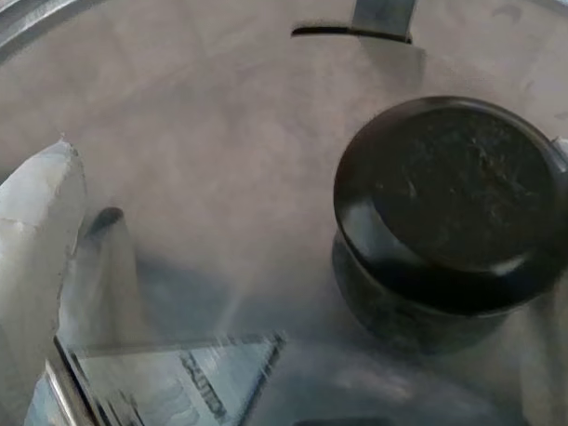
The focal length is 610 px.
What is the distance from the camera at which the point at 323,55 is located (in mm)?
152

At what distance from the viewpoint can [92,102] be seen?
148mm

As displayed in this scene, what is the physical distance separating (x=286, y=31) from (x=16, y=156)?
7.4 cm

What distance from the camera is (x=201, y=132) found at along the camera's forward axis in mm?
142

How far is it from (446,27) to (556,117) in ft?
0.117

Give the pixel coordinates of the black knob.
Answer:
[456,198]

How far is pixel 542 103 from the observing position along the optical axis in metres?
0.147

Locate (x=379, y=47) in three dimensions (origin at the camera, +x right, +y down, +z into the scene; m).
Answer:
(0.024, -0.042, 0.153)

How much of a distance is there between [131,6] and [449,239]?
109mm

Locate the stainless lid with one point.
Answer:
(219, 133)

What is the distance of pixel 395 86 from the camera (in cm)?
14.8

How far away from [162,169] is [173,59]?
0.108ft

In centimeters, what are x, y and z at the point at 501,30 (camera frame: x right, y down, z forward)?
(5.5, -4.7, 15.5)

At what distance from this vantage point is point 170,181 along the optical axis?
13.7 centimetres

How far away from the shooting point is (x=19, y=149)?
0.468ft

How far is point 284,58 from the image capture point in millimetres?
152
